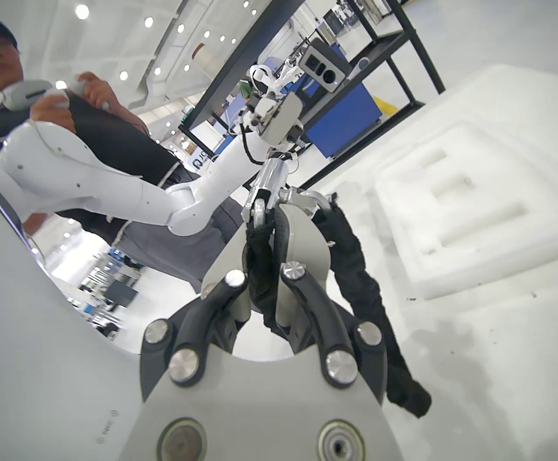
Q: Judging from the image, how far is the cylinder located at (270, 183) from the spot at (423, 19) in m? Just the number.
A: 5.13
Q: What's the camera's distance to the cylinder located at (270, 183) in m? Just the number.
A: 0.13
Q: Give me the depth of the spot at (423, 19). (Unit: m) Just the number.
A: 3.00
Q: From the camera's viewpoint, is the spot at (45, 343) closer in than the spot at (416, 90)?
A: Yep.
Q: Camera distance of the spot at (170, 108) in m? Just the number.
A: 5.26
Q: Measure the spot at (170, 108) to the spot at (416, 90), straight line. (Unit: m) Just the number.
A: 5.47
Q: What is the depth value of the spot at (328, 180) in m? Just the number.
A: 0.69
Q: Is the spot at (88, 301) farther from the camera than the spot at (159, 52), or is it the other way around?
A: spot at (159, 52)
